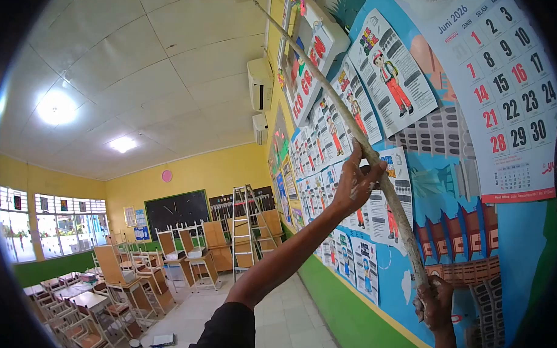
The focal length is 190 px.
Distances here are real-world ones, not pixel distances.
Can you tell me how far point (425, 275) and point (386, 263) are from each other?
309mm

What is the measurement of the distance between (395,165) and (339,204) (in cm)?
24.3

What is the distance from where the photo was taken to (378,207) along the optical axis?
52.2cm

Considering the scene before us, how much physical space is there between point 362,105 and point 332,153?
0.323 meters

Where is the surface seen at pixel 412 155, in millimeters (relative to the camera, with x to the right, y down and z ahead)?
(308, -41, 348)

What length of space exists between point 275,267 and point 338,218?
0.144m

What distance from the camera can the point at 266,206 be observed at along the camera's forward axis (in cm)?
548.7

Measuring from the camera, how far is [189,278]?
380.5cm

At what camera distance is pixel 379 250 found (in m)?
0.545

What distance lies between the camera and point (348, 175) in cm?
31.7

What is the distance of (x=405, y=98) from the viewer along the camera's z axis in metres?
0.315

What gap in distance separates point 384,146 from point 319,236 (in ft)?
1.054

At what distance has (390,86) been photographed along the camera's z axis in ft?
1.131

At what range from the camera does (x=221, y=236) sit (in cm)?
493.5

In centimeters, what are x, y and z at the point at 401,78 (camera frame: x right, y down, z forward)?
(26.6, -20.7, 30.1)

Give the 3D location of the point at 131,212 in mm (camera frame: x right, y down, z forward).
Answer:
(-6274, 1654, 5995)

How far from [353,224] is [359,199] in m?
0.503

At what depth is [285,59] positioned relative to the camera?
1163 millimetres
